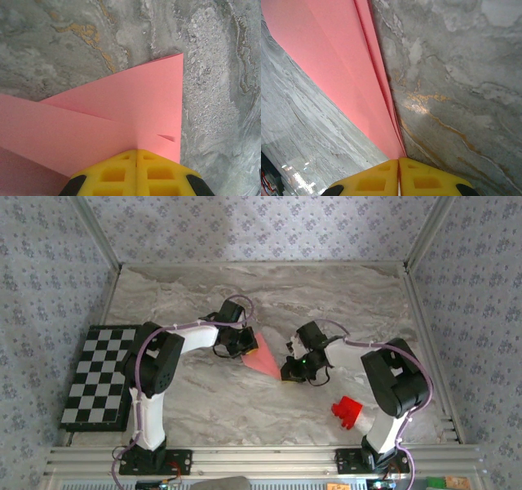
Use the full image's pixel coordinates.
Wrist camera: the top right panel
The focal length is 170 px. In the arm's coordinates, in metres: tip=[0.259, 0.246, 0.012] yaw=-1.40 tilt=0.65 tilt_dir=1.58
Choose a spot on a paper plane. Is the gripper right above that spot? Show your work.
Paper plane: pixel (342, 56)
Where the gripper would land: (401, 165)
Error right in the picture ≈ -0.037 m
Error up in the picture ≈ 0.059 m
Picture right, in the arm's axes = (cos(yaw), sin(yaw)) = (cos(-1.40), sin(-1.40)) = (0.170, -0.985)
Picture up, in the arm's axes = (-sin(yaw), cos(yaw)) = (0.985, 0.170)
Move = error right × picture right + error up × picture up = -0.037 × (0.170, -0.985) + 0.059 × (0.985, 0.170) = (0.052, 0.046) m
Goal = tip + move = (0.259, 0.246) + (0.052, 0.046) = (0.311, 0.292) m
Distance to move = √(0.052² + 0.046²) = 0.069 m
Lined up (within 0.02 m)? 0.069 ≥ 0.02, so no
